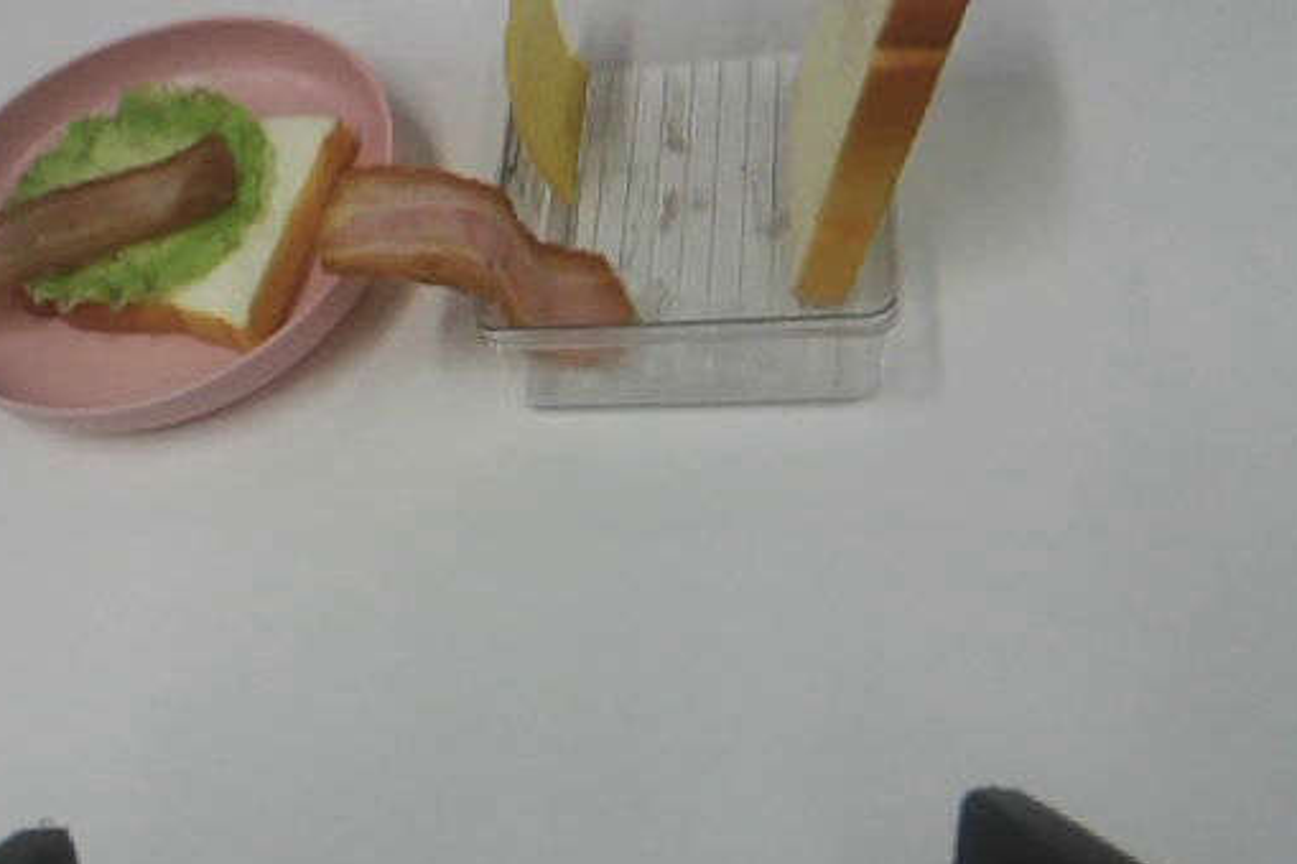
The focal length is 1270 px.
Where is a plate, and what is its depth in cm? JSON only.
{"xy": [42, 368], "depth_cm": 49.5}
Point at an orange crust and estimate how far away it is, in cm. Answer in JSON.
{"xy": [143, 317], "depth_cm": 48.3}
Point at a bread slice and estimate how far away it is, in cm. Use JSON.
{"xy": [233, 307], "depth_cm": 46.5}
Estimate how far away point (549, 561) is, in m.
0.41
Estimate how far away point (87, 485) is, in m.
0.47
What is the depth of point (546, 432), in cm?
43.8
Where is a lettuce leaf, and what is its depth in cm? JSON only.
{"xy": [159, 121], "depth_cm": 51.3}
